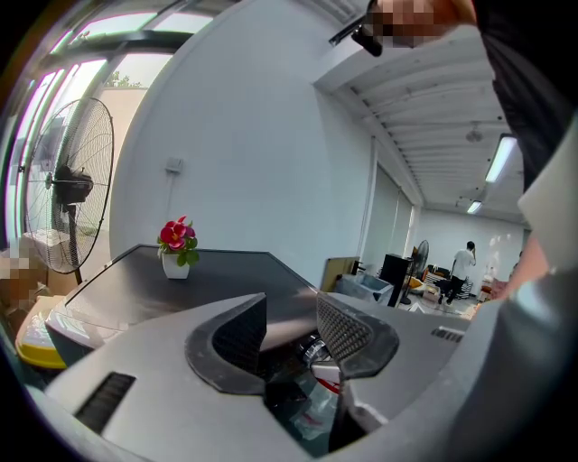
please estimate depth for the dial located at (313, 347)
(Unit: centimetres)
It's 20.8 cm away.
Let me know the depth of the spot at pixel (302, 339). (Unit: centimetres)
Close to 19.9 cm.
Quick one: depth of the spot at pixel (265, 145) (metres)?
Maybe 0.850 m.
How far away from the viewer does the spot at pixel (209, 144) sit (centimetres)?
That's 66.9 cm.
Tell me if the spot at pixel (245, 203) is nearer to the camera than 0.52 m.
No.
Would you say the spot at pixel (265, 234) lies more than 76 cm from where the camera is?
Yes.
